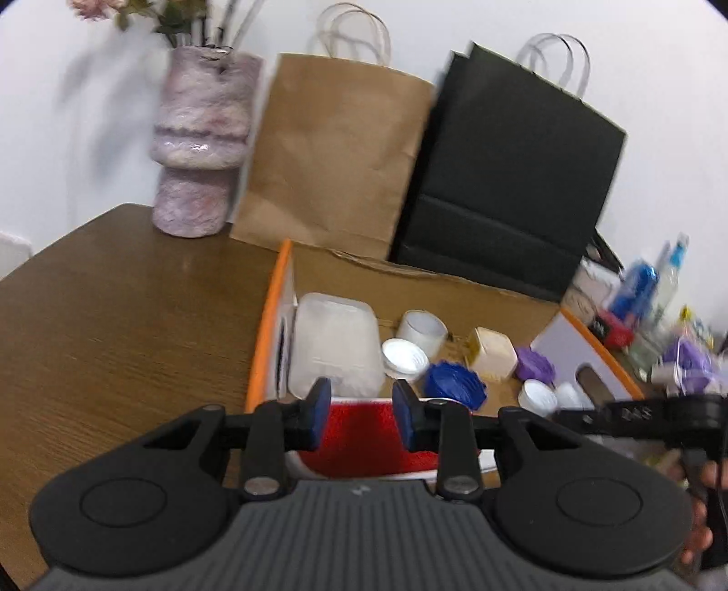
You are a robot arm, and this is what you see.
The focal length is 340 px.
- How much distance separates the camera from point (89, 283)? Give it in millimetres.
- Close to 254 millimetres.
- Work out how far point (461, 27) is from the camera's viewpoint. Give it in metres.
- Estimated at 0.340 metres.
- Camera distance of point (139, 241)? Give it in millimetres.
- 347 millimetres from the camera.
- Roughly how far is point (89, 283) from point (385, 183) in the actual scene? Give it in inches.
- Close to 13.7 inches.
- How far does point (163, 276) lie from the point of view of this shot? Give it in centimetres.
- 30.5 centimetres from the camera.
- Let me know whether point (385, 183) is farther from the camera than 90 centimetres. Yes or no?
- no
